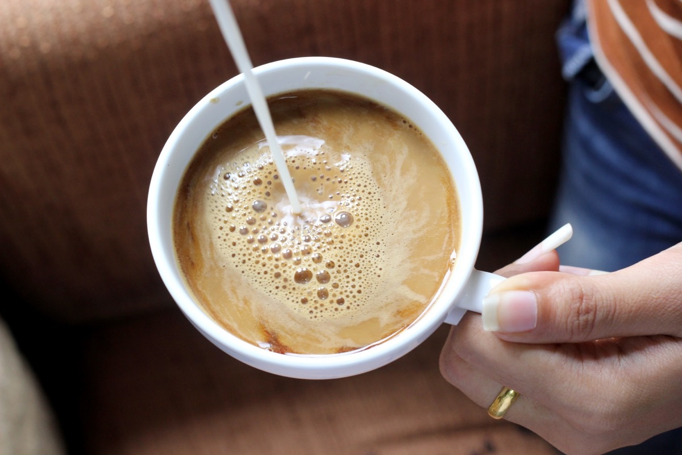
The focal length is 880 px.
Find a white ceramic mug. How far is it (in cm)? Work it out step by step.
Location: (367, 87)
Opposite edges: (168, 139), (495, 284)
Apparent span = sqrt((495 - 168)**2 + (284 - 139)**2) = 358 px
True span ~ 11.2 cm
Distance from the camera = focal length * true span / apparent span = 880 * 11.2 / 358 = 27.5 cm
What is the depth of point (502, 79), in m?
0.370
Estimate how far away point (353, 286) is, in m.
0.282
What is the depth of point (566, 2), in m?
0.350
